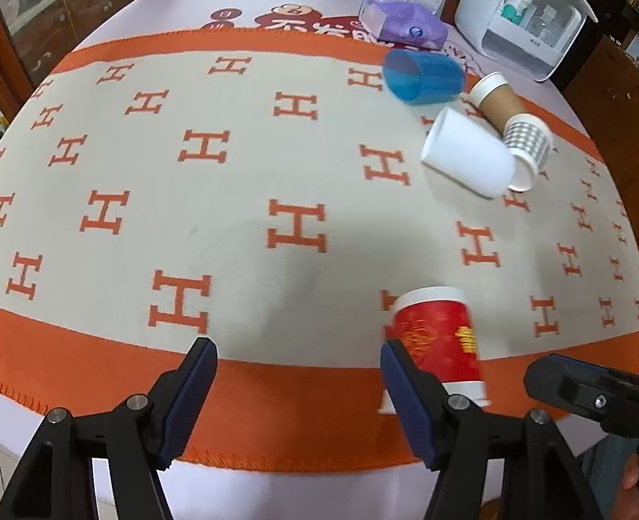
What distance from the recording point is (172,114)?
0.892ft

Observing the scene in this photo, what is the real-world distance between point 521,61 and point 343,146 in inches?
24.56

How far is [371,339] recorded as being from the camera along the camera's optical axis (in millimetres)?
219

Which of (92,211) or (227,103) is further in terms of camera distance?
(227,103)

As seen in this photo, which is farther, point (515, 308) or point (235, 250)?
point (515, 308)

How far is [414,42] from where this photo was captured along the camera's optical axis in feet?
1.349

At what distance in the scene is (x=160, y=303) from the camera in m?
0.202

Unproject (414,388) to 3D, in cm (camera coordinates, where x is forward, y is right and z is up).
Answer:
(8.8, 3.1, -4.1)

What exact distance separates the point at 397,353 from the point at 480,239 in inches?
8.56

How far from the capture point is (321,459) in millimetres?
179

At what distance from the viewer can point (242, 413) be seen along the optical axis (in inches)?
7.25

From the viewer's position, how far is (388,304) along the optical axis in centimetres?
23.2

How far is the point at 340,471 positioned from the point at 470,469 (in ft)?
0.539

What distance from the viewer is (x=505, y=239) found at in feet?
0.919

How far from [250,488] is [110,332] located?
0.514 ft

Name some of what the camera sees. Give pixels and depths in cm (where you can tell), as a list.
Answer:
- tissue pack (400, 22): 37.4 cm
- white appliance (522, 11)

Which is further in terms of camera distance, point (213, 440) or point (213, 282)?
point (213, 282)

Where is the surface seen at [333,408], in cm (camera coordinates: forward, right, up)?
(19.6, 1.1, -10.6)
